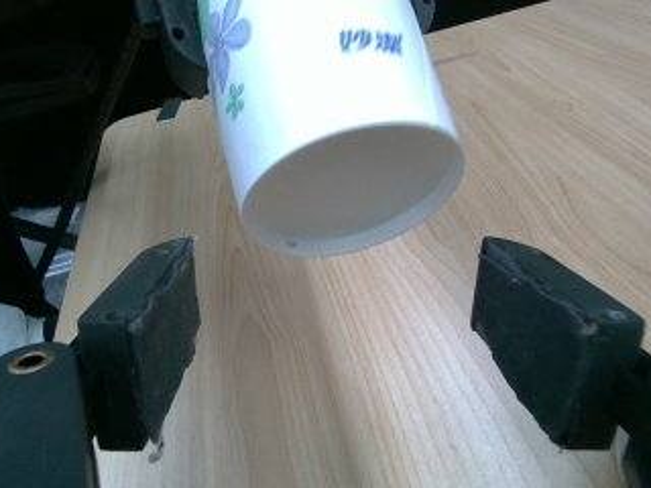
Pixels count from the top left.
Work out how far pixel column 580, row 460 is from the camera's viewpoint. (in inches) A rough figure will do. about 7 in
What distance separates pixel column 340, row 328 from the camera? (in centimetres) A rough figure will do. about 25 cm
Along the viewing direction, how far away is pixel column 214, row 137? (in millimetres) about 421 mm
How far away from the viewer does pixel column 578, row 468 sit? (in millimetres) about 185 mm
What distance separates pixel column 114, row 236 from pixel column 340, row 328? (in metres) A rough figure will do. about 0.20 m
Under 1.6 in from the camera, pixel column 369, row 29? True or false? false
